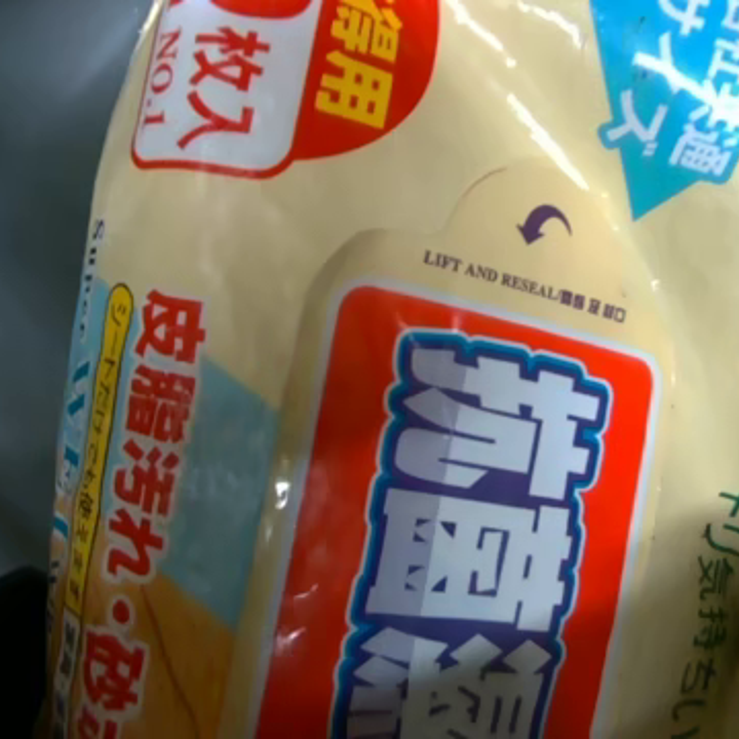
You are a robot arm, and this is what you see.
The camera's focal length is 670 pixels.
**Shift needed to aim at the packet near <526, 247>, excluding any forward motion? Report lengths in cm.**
Right 1.5 cm / up 5.3 cm.

